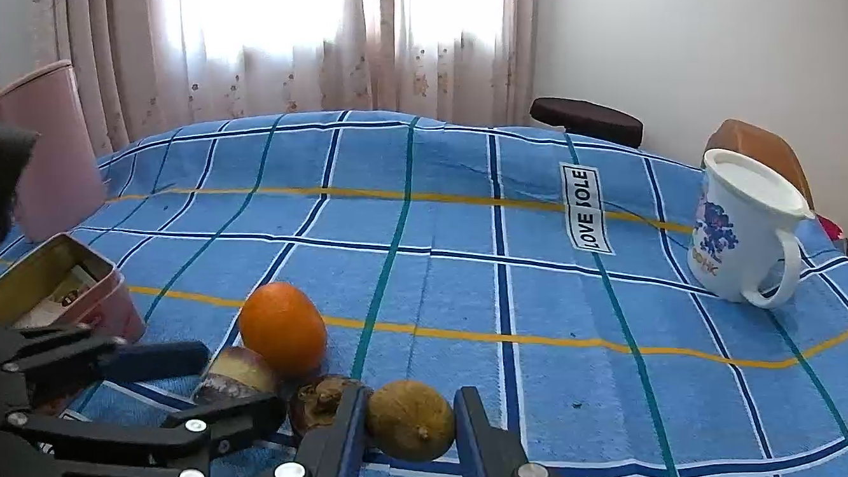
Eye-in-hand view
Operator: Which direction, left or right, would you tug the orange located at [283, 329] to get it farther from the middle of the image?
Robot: Left
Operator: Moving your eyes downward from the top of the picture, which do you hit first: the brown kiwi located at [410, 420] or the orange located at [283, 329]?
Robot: The orange
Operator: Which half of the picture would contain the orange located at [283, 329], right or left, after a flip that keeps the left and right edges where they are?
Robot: Left
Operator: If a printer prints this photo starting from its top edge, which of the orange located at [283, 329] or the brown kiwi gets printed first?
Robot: The orange
